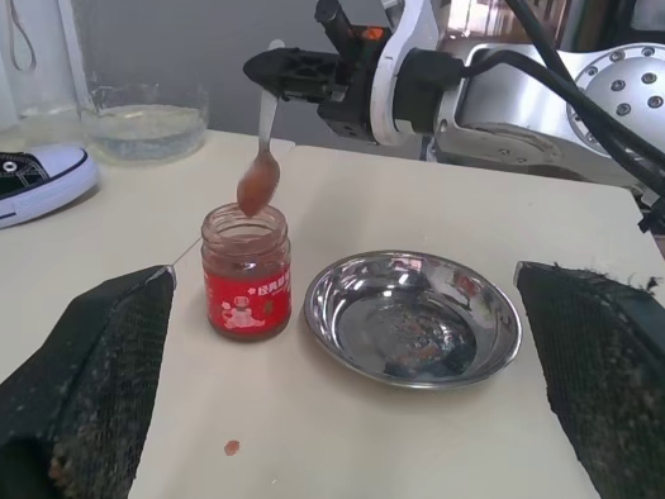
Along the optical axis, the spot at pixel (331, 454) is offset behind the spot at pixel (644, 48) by 0.04 m.
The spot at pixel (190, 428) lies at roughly 0.28 m from the camera.
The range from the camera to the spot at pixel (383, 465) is 0.27 m.
